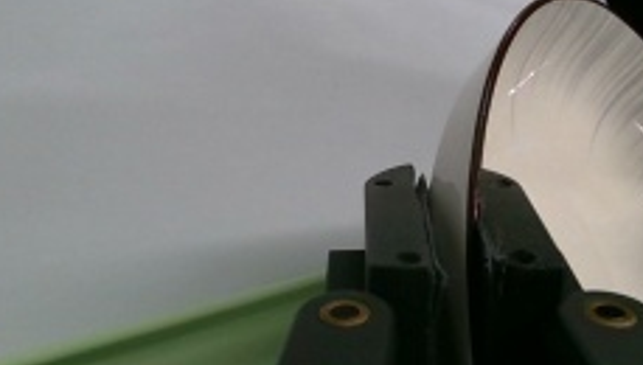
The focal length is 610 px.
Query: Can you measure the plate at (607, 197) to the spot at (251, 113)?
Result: 0.120 metres
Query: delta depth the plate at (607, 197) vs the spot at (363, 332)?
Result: 0.121 metres farther.
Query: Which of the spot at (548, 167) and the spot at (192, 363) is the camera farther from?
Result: Probably the spot at (548, 167).
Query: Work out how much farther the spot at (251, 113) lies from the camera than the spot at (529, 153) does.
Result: Close to 0.027 metres.
